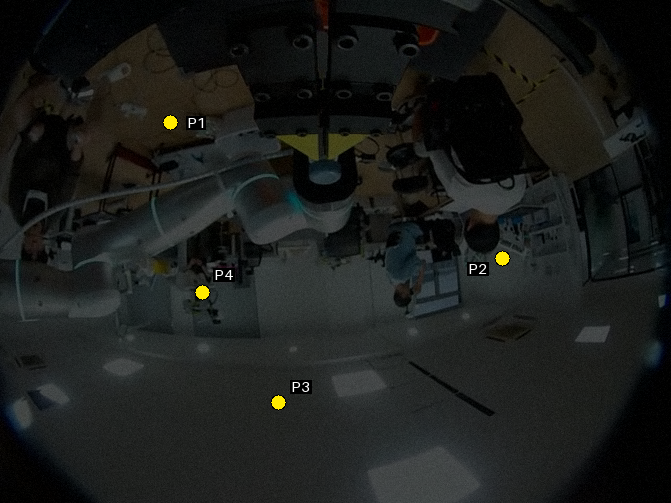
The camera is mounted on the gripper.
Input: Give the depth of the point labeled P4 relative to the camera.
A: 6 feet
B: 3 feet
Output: A
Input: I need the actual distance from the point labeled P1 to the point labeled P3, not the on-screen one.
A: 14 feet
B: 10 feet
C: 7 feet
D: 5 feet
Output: B
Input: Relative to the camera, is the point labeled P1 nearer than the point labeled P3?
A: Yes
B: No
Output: A
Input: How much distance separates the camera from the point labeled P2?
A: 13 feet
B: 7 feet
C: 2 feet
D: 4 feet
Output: A
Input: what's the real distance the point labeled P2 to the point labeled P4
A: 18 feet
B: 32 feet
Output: A
